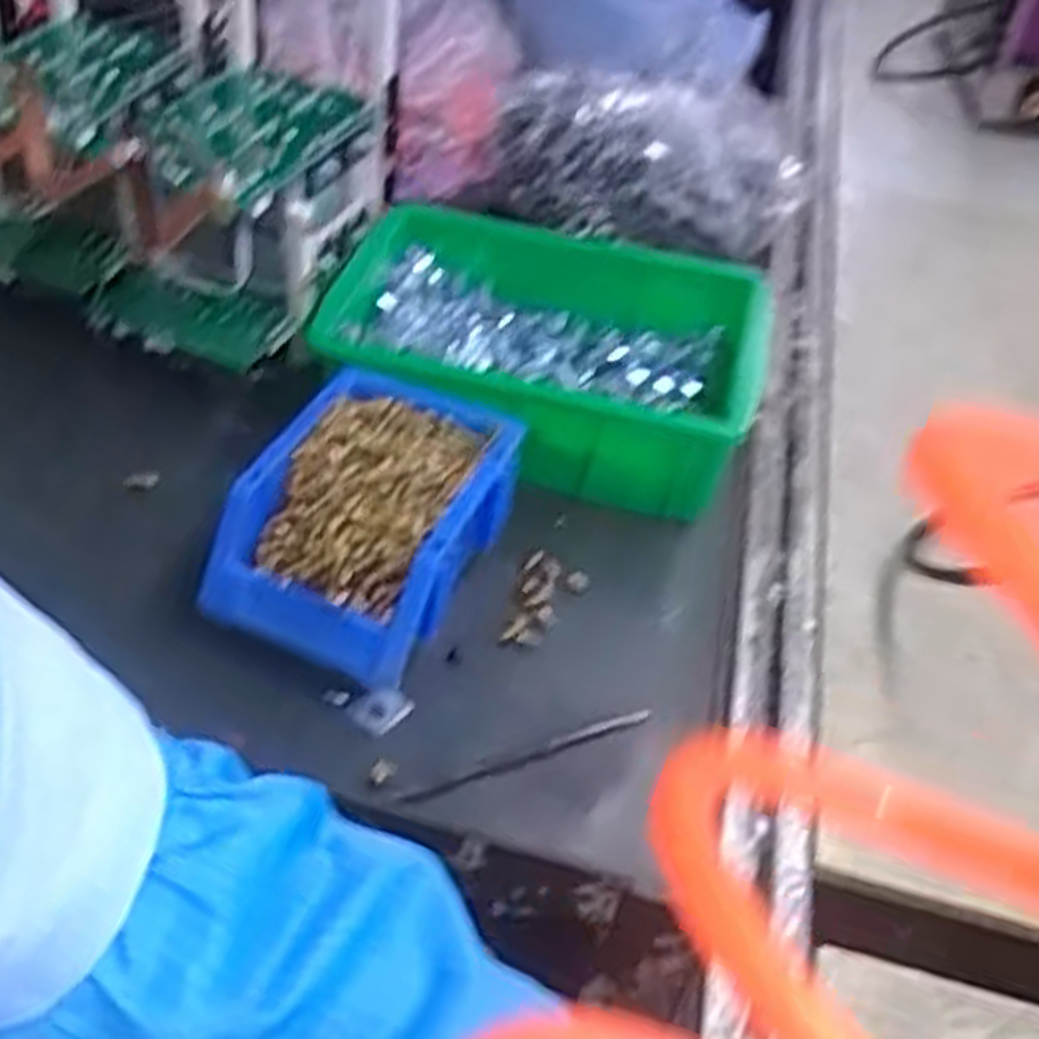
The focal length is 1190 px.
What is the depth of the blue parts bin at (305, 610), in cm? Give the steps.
Opposite edges: (423, 387), (305, 659)
Physical span ≈ 14.6 cm
Span in the image = √((423 - 305)² + (659 - 387)²) = 296 px
Depth = focal length × physical span / span in the image = 1190 × 14.6 / 296 = 58.7 cm
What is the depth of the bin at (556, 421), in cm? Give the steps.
Opposite edges: (312, 317), (758, 407)
Physical span ≈ 27.3 cm
Span in the image = √((758 - 312)² + (407 - 317)²) = 455 px
Depth = focal length × physical span / span in the image = 1190 × 27.3 / 455 = 71.4 cm
